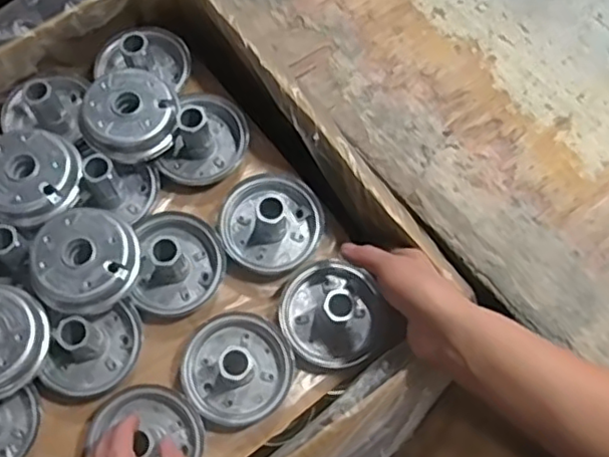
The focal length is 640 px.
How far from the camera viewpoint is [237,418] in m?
0.527

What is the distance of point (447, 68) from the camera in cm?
62.1

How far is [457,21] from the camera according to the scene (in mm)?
650

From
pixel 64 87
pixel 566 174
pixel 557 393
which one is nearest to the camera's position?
pixel 557 393

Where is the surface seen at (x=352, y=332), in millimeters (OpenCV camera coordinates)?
(43, 94, 570)

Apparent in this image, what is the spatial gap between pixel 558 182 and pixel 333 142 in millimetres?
201

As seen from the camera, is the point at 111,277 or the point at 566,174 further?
the point at 566,174

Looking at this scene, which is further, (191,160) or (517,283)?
(191,160)

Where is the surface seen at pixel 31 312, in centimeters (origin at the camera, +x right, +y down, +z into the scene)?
(-21.9, 6.8, 50.6)

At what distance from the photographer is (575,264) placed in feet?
1.769

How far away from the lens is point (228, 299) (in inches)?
22.54

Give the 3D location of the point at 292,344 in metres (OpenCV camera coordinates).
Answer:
(-0.011, 0.100, 0.547)

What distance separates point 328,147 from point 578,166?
22.4 centimetres

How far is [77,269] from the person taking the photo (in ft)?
1.689

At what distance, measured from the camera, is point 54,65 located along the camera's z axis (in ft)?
2.115

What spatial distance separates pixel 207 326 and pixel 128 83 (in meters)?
0.235

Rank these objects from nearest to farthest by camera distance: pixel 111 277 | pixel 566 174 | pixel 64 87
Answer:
pixel 111 277, pixel 566 174, pixel 64 87

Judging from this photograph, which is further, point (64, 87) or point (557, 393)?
point (64, 87)

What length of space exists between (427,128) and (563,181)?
0.418 ft

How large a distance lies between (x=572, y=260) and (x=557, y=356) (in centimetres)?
13.8

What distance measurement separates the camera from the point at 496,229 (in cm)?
55.4

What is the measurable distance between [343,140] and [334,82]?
0.276ft

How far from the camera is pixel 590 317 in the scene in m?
0.521
